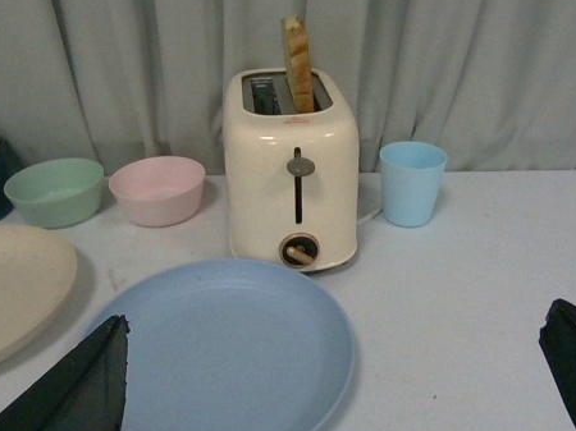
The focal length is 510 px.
Input: As viewed from the wrist camera, by how much is the blue plate at column 228, row 366 above or below the gripper's line in centimeters? Use signs: + is up.
Output: -25.7
Input: Would a move to the left bring the gripper in line with the blue plate at column 228, row 366?
Output: Yep
Input: What distance is the blue plate at column 228, row 366 from the camera at in centimeters?
Output: 42.0
